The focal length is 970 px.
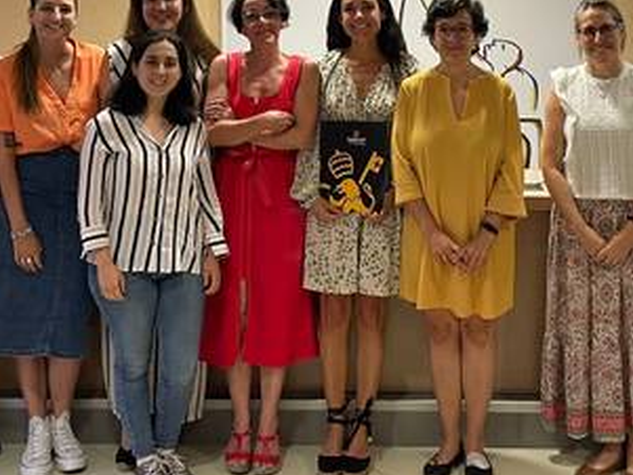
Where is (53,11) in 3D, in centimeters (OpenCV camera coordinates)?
(-77, -66, 286)

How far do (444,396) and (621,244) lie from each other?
71cm

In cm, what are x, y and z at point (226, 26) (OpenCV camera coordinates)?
(-52, -123, 566)

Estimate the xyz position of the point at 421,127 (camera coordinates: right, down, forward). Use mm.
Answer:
(309, -324, 2831)

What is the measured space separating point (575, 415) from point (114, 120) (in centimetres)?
165

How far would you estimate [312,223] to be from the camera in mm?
2981

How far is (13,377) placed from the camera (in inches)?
137

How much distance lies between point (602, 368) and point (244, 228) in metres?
1.18

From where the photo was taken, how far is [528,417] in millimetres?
3256

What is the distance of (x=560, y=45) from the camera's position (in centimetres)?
551

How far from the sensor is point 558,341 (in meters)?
3.05

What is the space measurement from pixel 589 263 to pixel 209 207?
1.17 meters

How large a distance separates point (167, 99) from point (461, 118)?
0.86 metres

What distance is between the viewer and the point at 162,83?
2.77 metres

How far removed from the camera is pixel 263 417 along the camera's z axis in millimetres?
3129

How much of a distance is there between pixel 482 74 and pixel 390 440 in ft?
4.22

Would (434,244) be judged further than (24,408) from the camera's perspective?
No

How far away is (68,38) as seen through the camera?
3.00 meters

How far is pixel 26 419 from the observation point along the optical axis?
3385mm

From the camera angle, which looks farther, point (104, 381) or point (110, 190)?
point (104, 381)

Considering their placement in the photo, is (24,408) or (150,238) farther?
(24,408)
